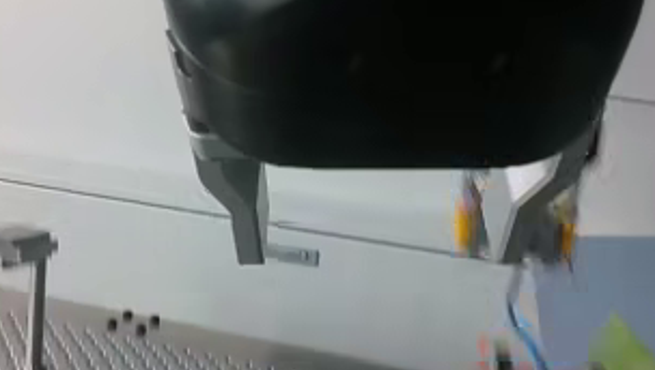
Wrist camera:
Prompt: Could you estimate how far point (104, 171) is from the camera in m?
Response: 1.35

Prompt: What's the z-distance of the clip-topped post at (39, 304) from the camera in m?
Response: 0.51

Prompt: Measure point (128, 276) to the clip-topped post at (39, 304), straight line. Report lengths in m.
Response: 0.68

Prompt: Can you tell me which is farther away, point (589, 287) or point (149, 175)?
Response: point (149, 175)

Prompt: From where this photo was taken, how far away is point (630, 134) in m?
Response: 1.14

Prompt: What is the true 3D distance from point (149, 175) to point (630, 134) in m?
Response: 0.92

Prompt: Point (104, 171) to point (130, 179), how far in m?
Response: 0.10

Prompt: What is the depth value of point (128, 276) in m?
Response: 1.17

